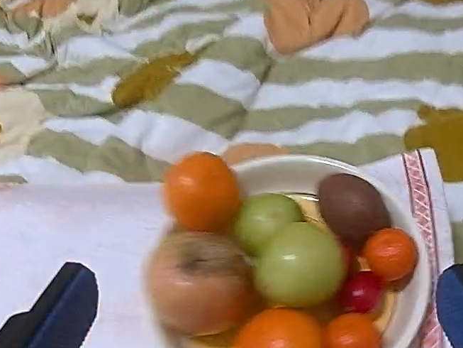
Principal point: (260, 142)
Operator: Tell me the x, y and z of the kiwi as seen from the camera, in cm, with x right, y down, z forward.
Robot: (6.1, 3.8, 28.9)
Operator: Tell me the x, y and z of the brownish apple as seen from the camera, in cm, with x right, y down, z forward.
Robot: (-3.6, 8.3, 24.6)
